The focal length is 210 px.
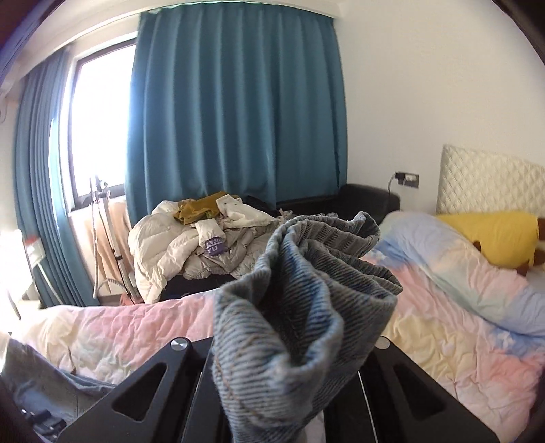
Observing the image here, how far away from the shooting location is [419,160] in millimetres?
997

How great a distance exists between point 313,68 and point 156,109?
1.251 metres

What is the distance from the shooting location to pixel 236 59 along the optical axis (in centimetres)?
110.3

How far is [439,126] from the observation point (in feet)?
2.552

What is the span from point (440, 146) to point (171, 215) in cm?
160.9

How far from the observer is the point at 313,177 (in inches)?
65.23

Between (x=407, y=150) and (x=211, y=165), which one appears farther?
(x=211, y=165)

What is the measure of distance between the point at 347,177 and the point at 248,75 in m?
1.185

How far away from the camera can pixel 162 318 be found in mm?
447

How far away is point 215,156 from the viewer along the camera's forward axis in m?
1.324

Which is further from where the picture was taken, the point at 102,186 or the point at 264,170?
the point at 264,170

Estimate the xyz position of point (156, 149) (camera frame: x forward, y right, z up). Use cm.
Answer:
(114.5, -79.7, 51.9)

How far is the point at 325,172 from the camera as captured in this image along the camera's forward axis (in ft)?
5.507

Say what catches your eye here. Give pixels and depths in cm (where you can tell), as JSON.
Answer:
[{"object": "bunched leg cuffs", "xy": [307, 290]}, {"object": "teal curtains", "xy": [235, 109], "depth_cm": 126.4}]

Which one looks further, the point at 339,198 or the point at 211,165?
the point at 339,198

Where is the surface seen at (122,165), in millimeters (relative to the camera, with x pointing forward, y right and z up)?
(1194, -1164, 470)

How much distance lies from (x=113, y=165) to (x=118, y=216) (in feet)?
1.377

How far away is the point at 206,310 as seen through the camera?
1.602ft
